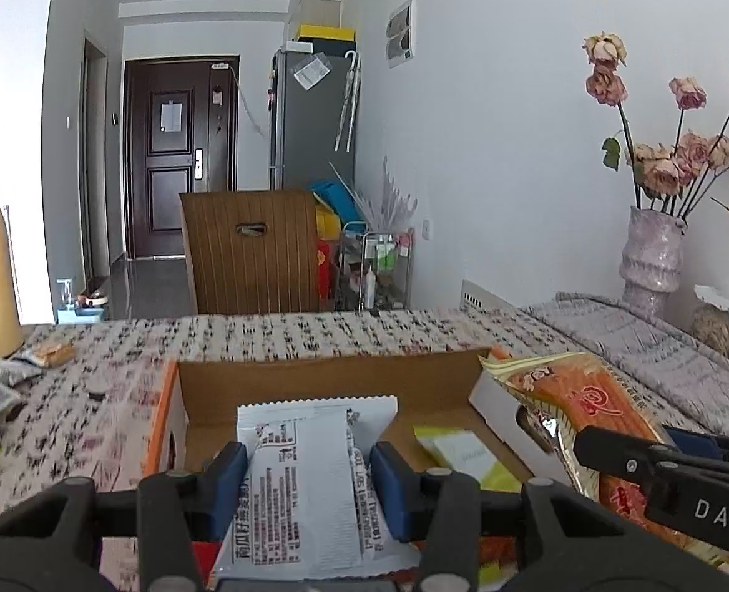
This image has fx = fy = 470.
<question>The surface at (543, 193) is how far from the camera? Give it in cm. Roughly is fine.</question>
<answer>about 132 centimeters</answer>
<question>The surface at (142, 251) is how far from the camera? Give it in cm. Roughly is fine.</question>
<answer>about 435 centimeters</answer>
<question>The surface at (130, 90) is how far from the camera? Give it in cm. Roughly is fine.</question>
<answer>about 398 centimeters</answer>
